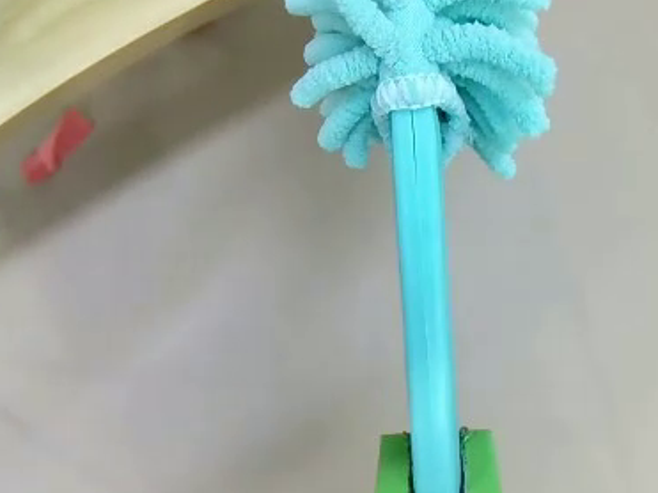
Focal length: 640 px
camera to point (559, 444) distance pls 13.8 inches
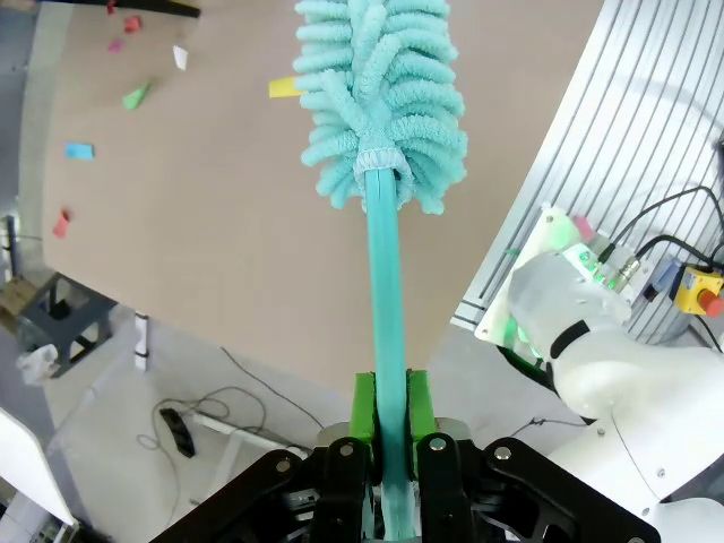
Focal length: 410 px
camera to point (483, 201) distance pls 16.8 inches
